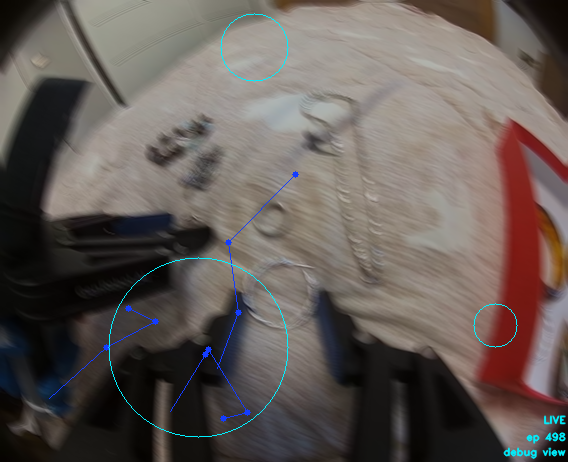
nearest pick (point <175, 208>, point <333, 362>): point <333, 362>
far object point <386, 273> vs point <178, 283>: point <178, 283>
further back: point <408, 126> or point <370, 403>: point <408, 126>
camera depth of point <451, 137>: 5 in
